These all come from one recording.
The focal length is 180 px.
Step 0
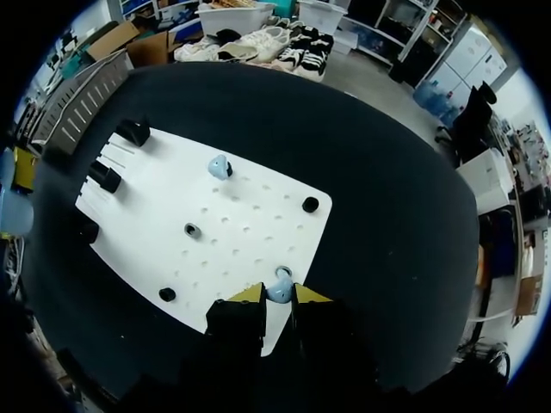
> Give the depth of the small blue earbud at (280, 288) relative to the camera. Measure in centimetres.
11.1 cm.
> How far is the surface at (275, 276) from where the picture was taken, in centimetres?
14.1 cm.
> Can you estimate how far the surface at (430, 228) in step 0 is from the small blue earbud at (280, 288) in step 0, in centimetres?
21.8 cm.
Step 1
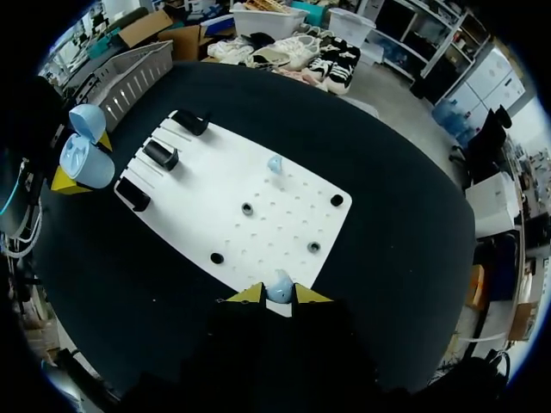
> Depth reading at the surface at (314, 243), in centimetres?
18.5 cm.
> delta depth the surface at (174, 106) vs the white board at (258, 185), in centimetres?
3.1 cm.
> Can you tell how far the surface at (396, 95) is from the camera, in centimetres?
150.8 cm.
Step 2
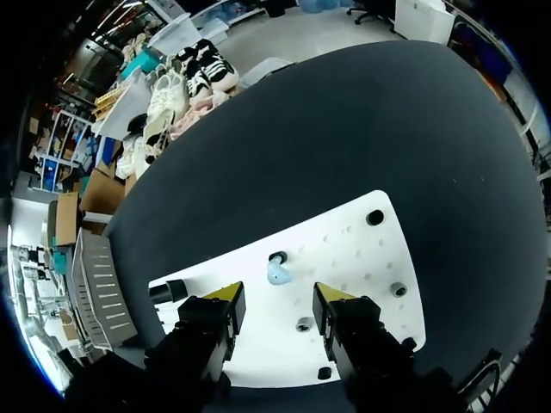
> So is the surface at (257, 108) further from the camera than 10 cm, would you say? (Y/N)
Y.
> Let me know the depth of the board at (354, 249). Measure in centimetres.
13.0 cm.
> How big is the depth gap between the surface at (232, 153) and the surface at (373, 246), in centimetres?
5.4 cm.
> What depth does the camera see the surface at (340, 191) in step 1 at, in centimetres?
21.1 cm.
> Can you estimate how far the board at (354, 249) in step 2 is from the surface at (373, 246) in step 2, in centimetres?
1.6 cm.
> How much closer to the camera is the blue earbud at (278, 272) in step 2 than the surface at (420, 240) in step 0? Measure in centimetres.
6.3 cm.
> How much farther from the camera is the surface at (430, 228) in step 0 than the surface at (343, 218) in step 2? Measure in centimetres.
4.7 cm.
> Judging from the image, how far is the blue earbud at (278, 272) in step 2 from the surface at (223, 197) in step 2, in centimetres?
10.1 cm.
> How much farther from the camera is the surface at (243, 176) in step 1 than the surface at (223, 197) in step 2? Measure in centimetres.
2.7 cm.
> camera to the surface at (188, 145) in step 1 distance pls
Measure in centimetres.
20.8 cm.
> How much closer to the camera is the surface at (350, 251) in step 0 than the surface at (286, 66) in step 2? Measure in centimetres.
70.5 cm.
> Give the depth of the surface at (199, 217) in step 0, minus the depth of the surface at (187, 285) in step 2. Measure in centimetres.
-2.7 cm.
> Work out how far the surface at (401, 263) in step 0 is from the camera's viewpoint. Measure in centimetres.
16.5 cm.
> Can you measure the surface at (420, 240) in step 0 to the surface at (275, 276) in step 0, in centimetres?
18.3 cm.
